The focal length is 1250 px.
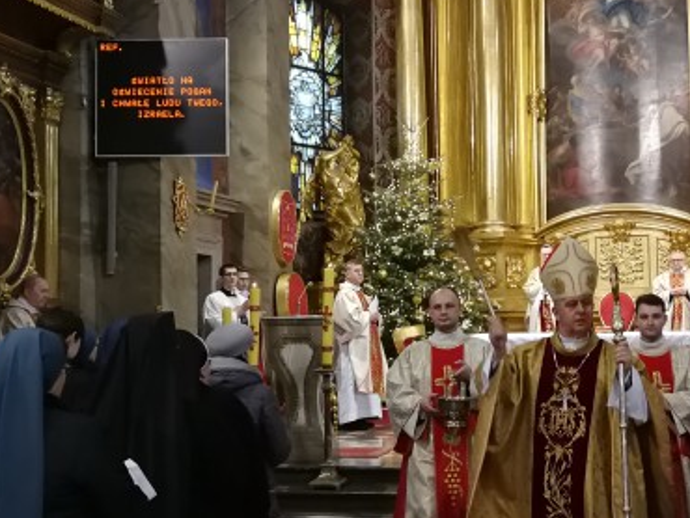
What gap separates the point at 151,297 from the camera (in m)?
11.8

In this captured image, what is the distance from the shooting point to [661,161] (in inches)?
717

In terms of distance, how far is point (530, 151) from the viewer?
60.6 feet

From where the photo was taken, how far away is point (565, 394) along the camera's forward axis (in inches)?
237

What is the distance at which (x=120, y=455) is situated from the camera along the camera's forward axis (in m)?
3.71

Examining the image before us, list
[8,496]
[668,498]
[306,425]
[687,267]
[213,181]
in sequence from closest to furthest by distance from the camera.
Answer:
1. [8,496]
2. [668,498]
3. [306,425]
4. [213,181]
5. [687,267]

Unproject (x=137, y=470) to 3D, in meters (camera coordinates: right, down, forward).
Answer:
(-0.63, 0.64, 3.85)

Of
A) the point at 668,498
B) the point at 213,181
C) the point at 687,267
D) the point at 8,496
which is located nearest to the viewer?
the point at 8,496

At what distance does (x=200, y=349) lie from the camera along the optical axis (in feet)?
16.2

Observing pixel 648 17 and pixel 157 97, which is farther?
pixel 648 17

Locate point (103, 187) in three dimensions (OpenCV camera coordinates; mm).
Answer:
(-2225, -665, 11708)

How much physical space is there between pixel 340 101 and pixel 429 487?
491 inches

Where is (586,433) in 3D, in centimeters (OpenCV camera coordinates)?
(116, 84, 593)

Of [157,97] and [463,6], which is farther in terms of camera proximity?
[463,6]

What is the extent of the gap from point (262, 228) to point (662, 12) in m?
7.49

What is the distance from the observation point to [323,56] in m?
18.7

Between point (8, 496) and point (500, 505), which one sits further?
point (500, 505)

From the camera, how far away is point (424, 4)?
61.4ft

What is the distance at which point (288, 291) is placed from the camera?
1463cm

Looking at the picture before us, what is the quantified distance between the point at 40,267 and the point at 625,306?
7.85m

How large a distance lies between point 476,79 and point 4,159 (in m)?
9.40

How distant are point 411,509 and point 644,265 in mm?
11514
